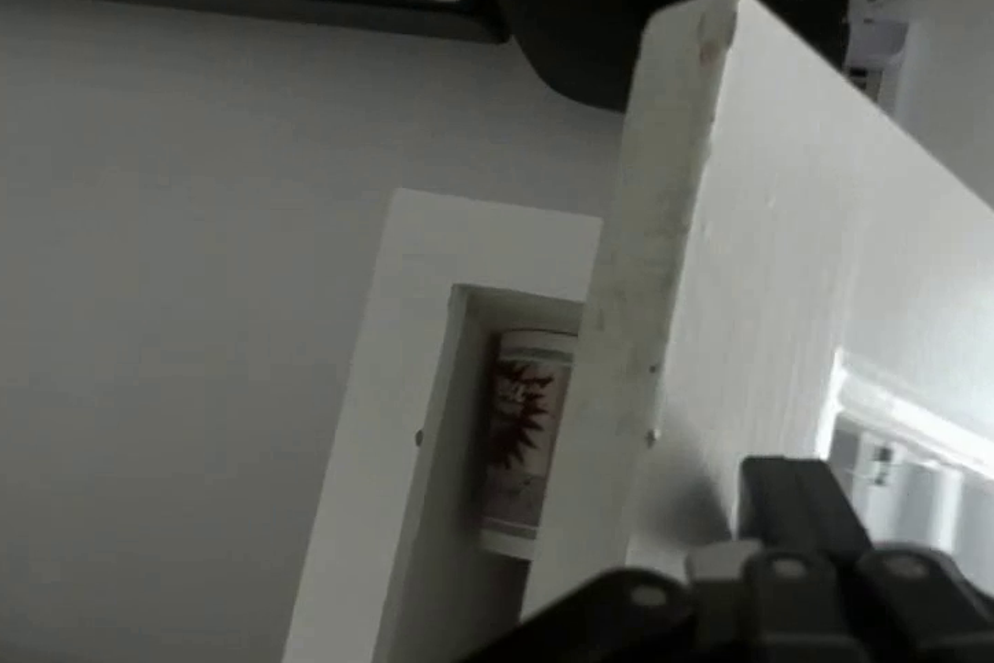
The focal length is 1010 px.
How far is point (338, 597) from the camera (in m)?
0.425
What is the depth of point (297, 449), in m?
0.753
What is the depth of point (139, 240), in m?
0.795
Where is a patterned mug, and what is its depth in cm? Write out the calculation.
Pixel: (525, 439)
Opposite edges: (497, 551), (537, 330)
Apparent size = √((537 − 497)² + (551 − 330)²) = 225 px
Physical size ≈ 11.3 cm
Depth = focal length × physical size ÷ apparent size = 1010 × 11.3 ÷ 225 = 50.7 cm
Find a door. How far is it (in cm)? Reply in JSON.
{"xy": [770, 247], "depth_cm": 17.8}
